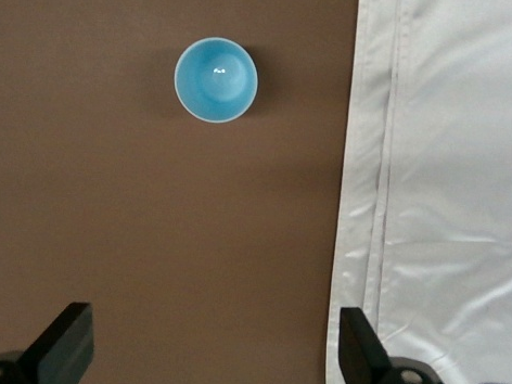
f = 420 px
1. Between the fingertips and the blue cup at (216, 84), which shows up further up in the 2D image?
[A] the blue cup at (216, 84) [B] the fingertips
A
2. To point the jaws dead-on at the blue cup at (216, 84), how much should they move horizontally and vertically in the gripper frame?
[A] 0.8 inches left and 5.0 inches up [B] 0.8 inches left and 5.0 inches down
A
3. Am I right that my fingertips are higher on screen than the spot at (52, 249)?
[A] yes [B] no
B
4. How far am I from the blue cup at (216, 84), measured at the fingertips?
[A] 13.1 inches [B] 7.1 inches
A
